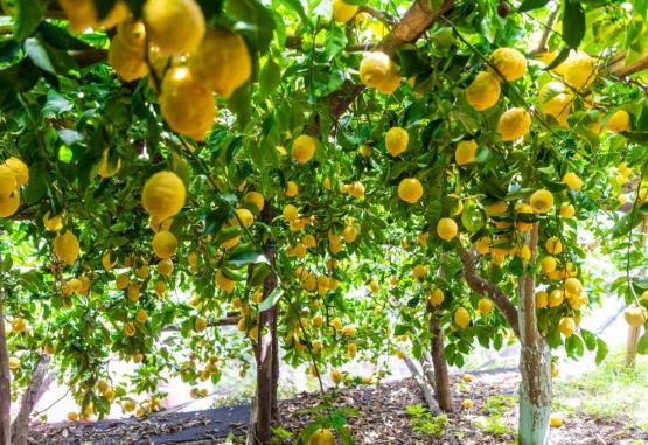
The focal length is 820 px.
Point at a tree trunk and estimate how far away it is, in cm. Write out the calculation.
Position in the image: (265, 355)
Endpoints: (263, 444), (270, 208)
Span in pixels = sqrt((270 - 263)^2 + (444 - 208)^2) = 236 px
Real span: about 126.7 cm
Distance = focal length * real span / span in pixels = 820 * 126.7 / 236 = 440.2 cm
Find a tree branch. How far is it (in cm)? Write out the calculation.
Position in the image: (488, 289)
Endpoints: (459, 251), (518, 336)
Span in pixels = sqrt((518 - 459)^2 + (336 - 251)^2) = 103 px
Real span: about 53.3 cm
Distance = focal length * real span / span in pixels = 820 * 53.3 / 103 = 424.3 cm
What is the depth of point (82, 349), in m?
4.63
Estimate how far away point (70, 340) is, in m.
4.59
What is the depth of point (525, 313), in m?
3.91
